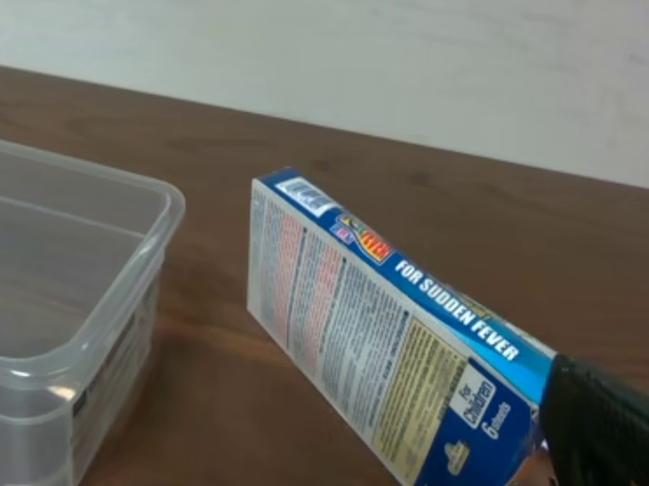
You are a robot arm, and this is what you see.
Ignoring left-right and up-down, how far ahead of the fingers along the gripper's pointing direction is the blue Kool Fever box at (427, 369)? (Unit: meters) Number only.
0.109
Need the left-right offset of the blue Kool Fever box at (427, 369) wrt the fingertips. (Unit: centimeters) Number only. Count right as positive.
+6.8
